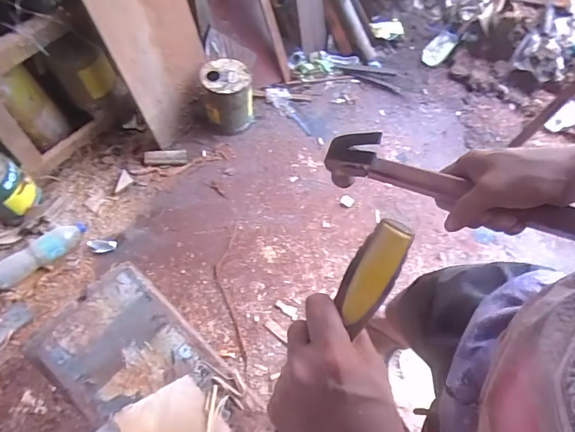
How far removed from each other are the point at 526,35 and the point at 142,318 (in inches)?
69.00

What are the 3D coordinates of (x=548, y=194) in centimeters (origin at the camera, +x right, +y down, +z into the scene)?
(22.7, -1.9, 37.5)

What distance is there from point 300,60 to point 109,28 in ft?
2.528

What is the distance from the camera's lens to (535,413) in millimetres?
288

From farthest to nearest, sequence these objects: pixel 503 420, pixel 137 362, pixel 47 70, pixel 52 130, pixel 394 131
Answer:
pixel 394 131, pixel 52 130, pixel 47 70, pixel 137 362, pixel 503 420

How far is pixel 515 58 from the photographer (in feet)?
5.397

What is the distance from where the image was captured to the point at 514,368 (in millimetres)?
328

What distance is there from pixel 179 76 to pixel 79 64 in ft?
1.110

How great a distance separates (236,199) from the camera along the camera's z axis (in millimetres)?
1451

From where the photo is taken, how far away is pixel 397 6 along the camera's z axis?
79.04 inches

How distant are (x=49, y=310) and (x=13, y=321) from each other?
99 mm

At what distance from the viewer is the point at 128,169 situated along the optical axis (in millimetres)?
1510

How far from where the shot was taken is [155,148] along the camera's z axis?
1.597m

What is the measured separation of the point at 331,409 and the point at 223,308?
3.396 ft

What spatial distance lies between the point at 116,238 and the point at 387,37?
53.16 inches

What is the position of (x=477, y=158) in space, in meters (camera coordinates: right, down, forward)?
(0.184, -0.056, 0.417)

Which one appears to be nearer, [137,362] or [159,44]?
[137,362]

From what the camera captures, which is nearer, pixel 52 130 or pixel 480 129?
pixel 52 130

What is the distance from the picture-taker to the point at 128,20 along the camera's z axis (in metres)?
1.205

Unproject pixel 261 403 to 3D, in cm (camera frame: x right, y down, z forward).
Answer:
(-6.9, 50.7, 116.4)

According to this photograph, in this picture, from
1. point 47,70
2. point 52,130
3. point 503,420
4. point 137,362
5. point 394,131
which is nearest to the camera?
point 503,420

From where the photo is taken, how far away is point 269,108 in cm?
165.1

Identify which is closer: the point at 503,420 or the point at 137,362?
the point at 503,420
